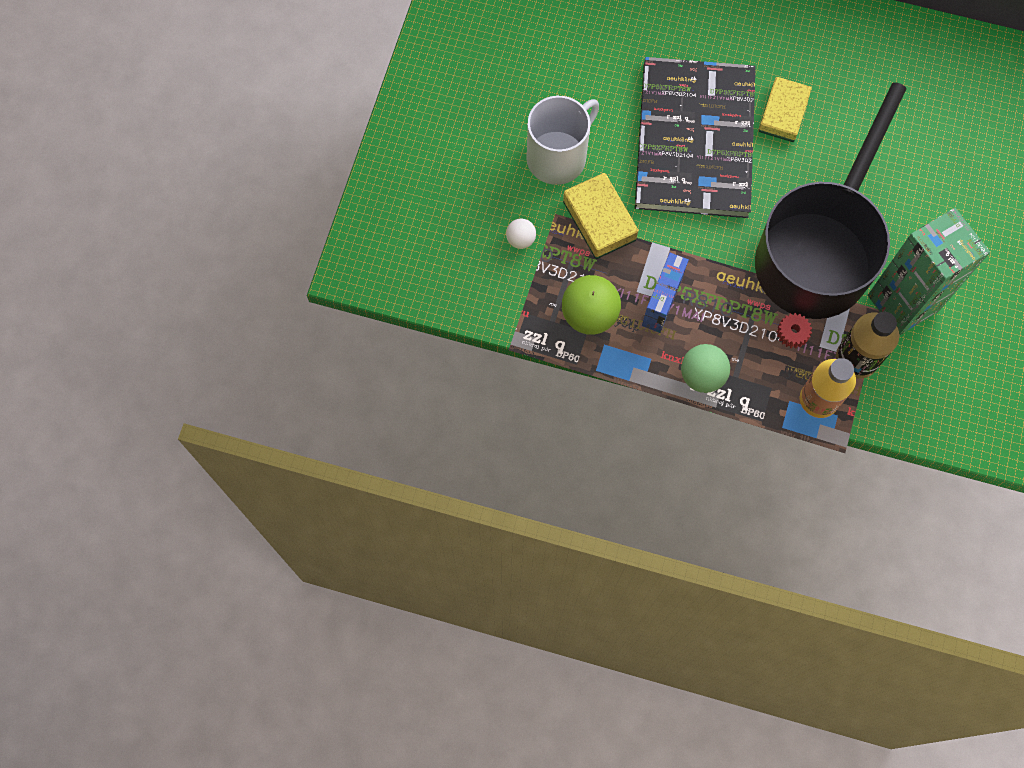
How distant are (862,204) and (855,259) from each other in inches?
3.55

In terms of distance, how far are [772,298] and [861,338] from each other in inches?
6.53

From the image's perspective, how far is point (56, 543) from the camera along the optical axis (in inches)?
96.14

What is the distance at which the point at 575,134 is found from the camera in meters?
1.917

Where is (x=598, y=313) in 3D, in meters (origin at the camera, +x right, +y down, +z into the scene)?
(0.118, -0.096, 1.773)

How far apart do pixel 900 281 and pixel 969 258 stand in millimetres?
118

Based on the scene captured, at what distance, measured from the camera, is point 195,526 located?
96.59 inches

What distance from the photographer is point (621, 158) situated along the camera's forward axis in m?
1.923

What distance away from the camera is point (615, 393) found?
2.540 meters

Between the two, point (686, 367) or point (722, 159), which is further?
point (722, 159)

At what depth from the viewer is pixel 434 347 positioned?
2.568 m

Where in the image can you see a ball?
[705,368]

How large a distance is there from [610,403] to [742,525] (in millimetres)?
342

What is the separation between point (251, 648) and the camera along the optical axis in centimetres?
238.4

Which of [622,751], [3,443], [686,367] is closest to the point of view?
[686,367]

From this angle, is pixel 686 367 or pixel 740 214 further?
pixel 740 214

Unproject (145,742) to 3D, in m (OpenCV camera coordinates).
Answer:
(-0.655, 0.641, 2.331)

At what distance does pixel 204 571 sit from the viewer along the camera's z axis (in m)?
2.427
